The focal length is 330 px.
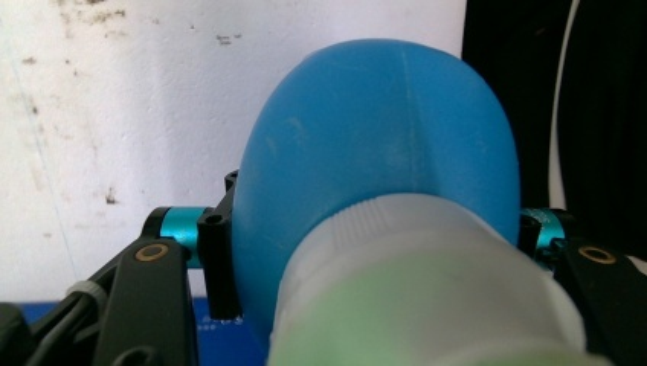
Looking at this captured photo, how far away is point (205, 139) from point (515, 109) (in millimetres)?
298

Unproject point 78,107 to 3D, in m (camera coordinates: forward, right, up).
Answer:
(0.227, -0.170, 0.052)

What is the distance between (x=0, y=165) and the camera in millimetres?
234

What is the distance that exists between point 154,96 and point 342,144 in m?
0.196

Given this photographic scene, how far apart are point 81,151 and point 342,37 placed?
202mm

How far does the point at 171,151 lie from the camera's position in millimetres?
241

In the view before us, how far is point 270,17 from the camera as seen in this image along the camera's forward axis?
220 millimetres

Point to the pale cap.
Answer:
(428, 290)

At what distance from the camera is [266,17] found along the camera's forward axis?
0.220m

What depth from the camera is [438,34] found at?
0.231 meters

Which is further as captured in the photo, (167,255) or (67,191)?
(67,191)

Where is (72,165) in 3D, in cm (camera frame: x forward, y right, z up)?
(23.8, -18.2, 1.3)

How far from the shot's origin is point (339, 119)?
0.086 meters

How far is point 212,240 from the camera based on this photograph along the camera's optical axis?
0.098 m

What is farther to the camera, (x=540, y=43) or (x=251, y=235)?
(x=540, y=43)

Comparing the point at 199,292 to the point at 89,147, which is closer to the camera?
the point at 89,147

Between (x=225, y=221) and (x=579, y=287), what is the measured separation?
0.301 ft

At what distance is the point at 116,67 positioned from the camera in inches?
8.73
